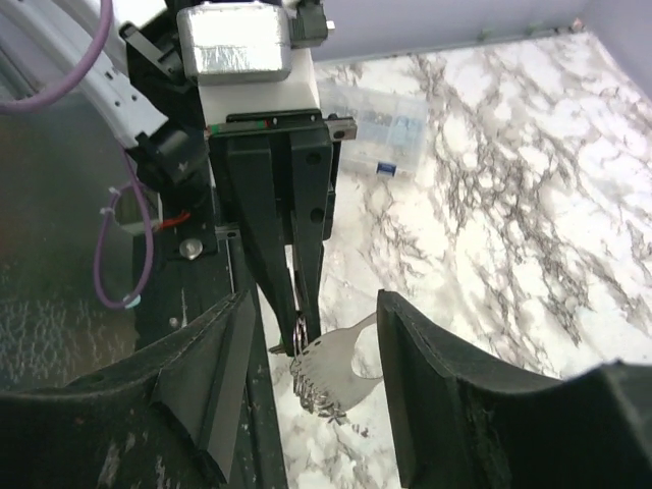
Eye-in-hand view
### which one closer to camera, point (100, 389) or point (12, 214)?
point (100, 389)

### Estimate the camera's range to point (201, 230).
Point (201, 230) sits about 548 millimeters away.

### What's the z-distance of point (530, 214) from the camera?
I'd say 576 millimeters.

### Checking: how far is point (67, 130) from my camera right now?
Estimated at 633 millimeters.

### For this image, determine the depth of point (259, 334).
It's roughly 494 millimeters from the lens.

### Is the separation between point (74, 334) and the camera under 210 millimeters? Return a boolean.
False

